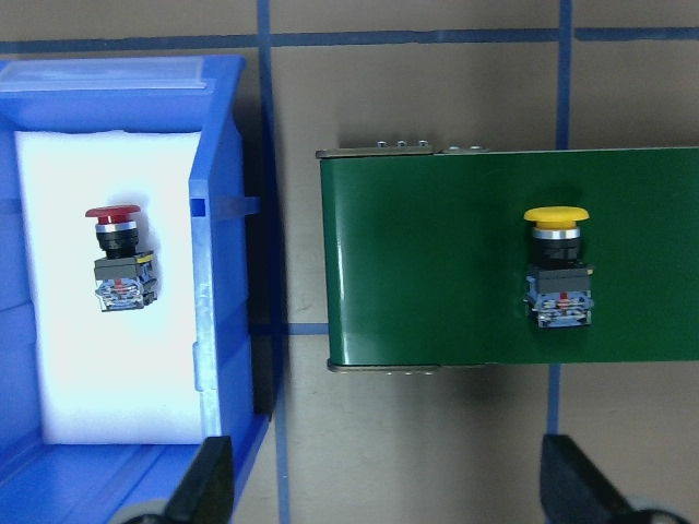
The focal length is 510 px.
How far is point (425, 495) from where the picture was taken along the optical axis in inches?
17.99

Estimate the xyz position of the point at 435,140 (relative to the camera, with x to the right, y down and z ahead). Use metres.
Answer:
(0.067, -0.101, 0.413)

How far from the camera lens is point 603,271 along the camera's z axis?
0.356 meters

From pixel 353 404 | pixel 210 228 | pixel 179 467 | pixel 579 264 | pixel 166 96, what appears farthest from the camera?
pixel 353 404

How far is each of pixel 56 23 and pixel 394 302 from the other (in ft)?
1.166

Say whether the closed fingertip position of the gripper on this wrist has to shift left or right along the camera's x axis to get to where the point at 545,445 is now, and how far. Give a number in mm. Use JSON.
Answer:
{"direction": "right", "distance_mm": 42}

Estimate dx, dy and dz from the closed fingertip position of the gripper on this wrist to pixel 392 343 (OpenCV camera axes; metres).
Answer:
(0.017, 0.000, 0.206)

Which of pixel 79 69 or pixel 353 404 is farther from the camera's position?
pixel 353 404

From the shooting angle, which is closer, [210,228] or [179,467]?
[210,228]

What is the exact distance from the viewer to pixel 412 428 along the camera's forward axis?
449mm

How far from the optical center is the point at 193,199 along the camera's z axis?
286 mm

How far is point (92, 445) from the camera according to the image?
1.393 feet

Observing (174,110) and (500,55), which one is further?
(500,55)

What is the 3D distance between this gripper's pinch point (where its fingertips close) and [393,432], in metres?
0.305

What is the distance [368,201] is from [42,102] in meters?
0.244

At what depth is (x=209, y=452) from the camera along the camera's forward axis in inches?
5.23

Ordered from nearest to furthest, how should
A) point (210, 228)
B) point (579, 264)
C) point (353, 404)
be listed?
point (210, 228) < point (579, 264) < point (353, 404)

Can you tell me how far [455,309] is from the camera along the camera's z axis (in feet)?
1.187

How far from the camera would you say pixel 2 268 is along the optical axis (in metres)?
0.381

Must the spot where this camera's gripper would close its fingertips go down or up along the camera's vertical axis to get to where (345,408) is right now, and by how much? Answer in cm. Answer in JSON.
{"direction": "down", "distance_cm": 7.1}

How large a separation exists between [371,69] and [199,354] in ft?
0.847

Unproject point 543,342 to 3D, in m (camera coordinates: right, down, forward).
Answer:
(0.137, 0.056, 0.362)

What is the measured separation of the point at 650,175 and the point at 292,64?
0.278m

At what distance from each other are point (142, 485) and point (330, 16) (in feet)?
1.268

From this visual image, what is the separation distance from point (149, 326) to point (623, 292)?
1.184ft

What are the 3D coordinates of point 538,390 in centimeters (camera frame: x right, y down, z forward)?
(16.2, 11.0, 44.1)

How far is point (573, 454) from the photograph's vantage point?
0.429ft
